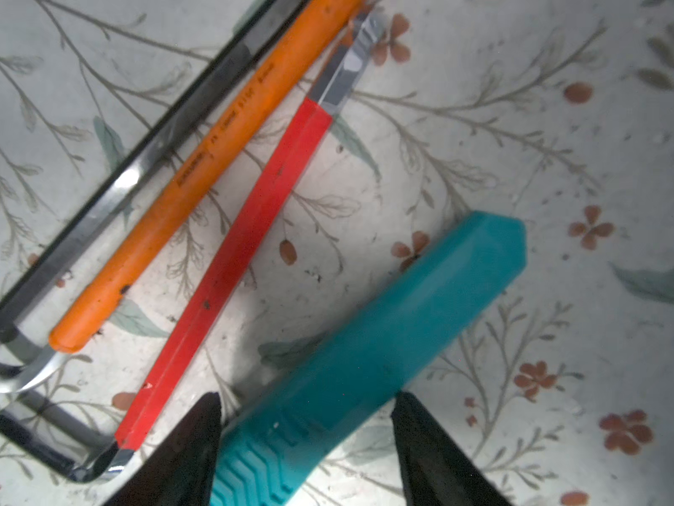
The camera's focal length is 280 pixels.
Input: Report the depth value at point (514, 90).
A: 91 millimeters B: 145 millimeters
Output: A
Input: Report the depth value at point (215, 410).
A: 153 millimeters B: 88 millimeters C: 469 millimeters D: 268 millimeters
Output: B
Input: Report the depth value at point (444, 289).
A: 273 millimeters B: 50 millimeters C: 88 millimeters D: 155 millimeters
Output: C
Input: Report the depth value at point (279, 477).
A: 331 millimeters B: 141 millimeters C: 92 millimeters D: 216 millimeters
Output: C
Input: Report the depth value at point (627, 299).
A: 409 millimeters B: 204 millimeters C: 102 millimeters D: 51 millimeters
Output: C
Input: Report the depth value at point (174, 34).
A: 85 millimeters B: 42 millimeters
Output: A
